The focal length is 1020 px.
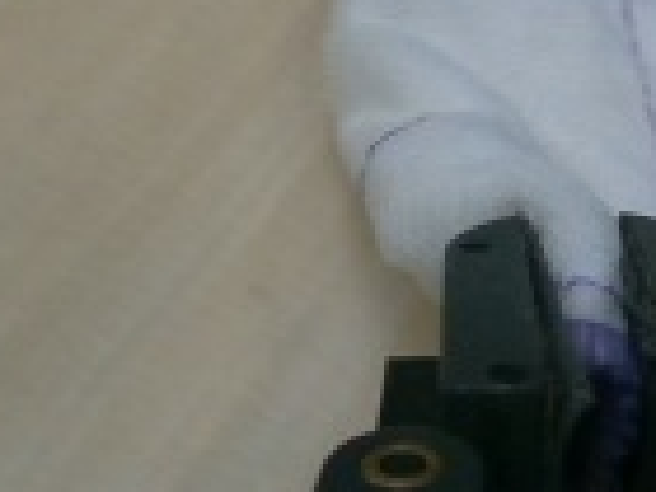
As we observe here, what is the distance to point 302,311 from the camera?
135 mm

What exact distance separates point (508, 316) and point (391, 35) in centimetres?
6.8

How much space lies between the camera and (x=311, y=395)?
12.9cm

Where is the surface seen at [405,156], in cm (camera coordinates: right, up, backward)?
(1.0, 1.1, -12.1)

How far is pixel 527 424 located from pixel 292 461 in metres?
0.06

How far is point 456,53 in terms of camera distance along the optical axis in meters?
0.14

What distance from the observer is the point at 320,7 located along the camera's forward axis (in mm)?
158

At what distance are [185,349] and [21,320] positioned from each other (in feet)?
0.07

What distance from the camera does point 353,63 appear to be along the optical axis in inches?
5.60

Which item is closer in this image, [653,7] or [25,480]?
[25,480]

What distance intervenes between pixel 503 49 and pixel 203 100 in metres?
0.04

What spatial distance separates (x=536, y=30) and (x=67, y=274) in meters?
0.07

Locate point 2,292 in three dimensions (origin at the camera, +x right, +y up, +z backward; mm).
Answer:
(-41, -6, -140)

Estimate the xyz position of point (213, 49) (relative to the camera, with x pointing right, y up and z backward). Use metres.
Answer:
(-0.016, 0.029, -0.157)

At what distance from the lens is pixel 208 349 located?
13.4 centimetres

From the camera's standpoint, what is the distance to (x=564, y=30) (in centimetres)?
14.3

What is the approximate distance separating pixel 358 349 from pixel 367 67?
3.8cm

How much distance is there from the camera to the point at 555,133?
132mm

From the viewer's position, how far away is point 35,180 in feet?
0.49

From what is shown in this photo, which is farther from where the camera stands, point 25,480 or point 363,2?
point 363,2
